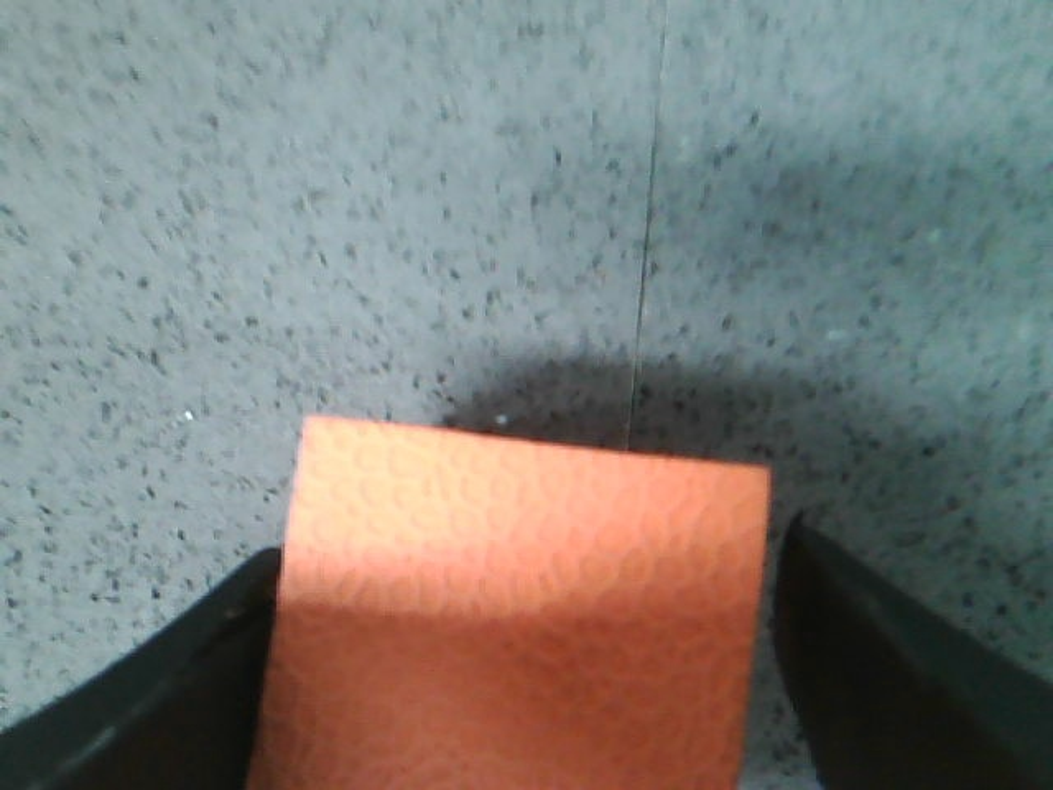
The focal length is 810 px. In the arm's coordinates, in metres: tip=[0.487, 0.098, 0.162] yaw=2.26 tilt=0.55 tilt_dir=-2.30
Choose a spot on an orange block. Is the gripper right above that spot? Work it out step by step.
Orange block: at (510, 613)
Going straight down, the gripper lands at: (542, 598)
Error right in the image ≈ -0.002 m
Error up in the image ≈ 0.001 m
Image right, in the arm's axes = (cos(yaw), sin(yaw)) = (cos(2.26), sin(2.26)) = (-0.636, 0.772)
Image up, in the arm's axes = (-sin(yaw), cos(yaw)) = (-0.772, -0.636)
Move = error right × image right + error up × image up = -0.002 × (-0.636, 0.772) + 0.001 × (-0.772, -0.636) = (0.001, -0.002) m
New position = tip + move = (0.487, 0.098) + (0.001, -0.002) = (0.488, 0.096) m
Distance to move = √(0.001² + (-0.002)²) = 0.002 m
Lined up (within 0.02 m)? 0.002 < 0.02, so yes
